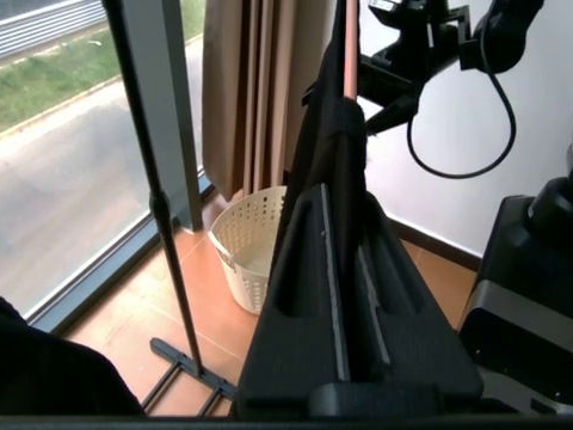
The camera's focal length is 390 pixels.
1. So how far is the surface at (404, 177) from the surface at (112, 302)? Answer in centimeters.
122.1 cm
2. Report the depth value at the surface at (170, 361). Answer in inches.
51.3 in
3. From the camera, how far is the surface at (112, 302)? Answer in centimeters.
145.7 cm
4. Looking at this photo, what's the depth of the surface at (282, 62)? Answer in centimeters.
129.4 cm
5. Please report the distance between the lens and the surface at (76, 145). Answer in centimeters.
130.0 cm
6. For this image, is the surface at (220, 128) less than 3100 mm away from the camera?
Yes
